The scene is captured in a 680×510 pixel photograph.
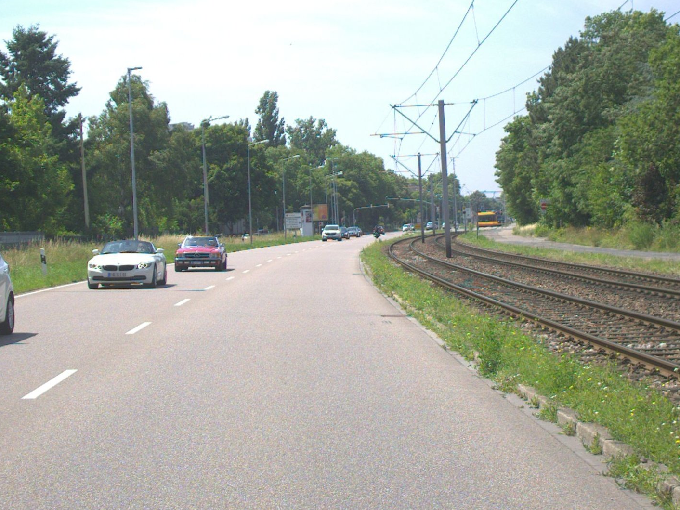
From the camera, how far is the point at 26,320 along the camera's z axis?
80.4ft

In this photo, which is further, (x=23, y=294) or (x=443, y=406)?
(x=23, y=294)

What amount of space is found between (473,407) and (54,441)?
12.2 feet

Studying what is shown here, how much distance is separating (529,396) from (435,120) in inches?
2531

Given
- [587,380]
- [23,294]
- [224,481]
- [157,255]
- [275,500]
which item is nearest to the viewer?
[275,500]

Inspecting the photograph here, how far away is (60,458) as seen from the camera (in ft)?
34.4

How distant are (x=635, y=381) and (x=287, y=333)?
858 centimetres

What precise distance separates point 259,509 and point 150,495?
2.49 feet

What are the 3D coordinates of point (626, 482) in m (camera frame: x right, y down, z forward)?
(1.63, 1.29, 9.42)

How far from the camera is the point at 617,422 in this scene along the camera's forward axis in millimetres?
11513

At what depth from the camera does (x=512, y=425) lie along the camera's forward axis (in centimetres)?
1232

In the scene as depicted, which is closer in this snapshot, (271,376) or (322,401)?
(322,401)

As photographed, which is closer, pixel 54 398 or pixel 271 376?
pixel 54 398

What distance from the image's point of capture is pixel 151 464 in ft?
33.8

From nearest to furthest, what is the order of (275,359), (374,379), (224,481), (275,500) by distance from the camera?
(275,500) < (224,481) < (374,379) < (275,359)

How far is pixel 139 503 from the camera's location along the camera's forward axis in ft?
29.2

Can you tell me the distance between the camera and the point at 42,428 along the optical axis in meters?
12.1

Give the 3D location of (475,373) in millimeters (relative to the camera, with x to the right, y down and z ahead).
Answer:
(1348, 1177, 16488)

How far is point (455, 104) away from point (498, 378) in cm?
6275

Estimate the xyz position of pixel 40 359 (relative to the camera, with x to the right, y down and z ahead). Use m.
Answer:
(-3.33, 1.15, 18.33)

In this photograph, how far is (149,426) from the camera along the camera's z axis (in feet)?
39.9

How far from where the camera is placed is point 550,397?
44.8 ft

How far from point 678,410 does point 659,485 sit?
300 centimetres
